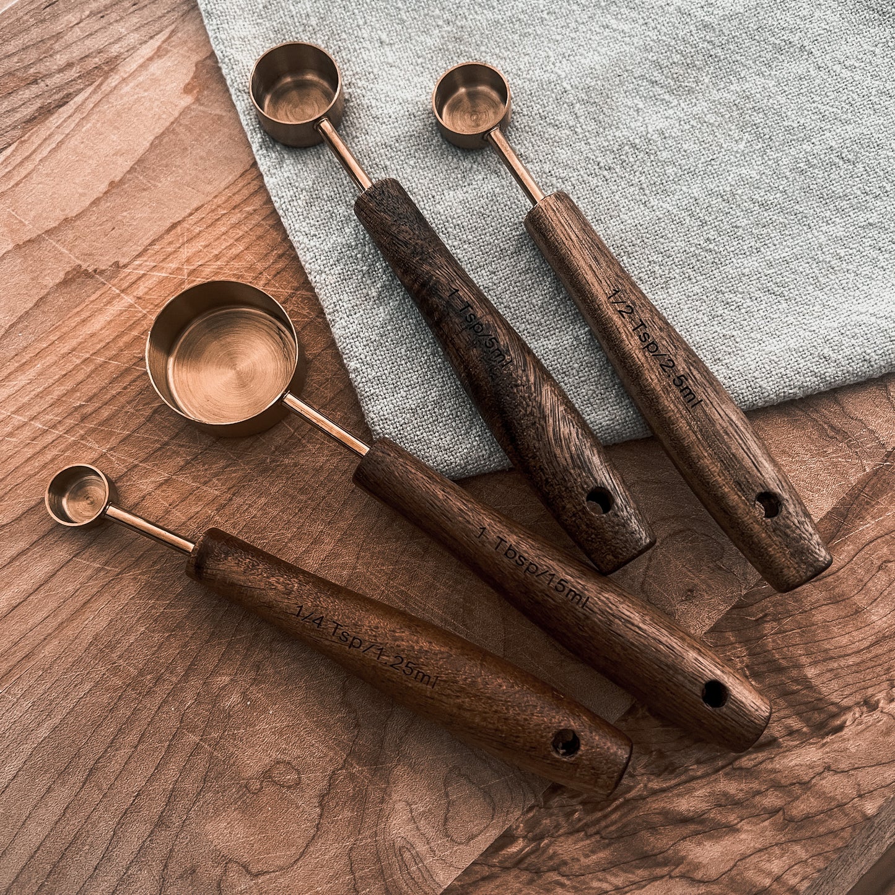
### Would you say the shallow round scoop @ (225, 357) is wider than 8.3 centimetres?
No.

### So which is larger, the measuring spoon @ (544, 581) or else the metal spoon stem @ (148, 529)? Tell me briefly.
The measuring spoon, by longest dimension.

### Estimate how far the smallest measuring spoon @ (381, 647) lies from the metal spoon stem @ (148, 529) in the physical scene. Round it. Tell me briefly.
Just about 7 centimetres.

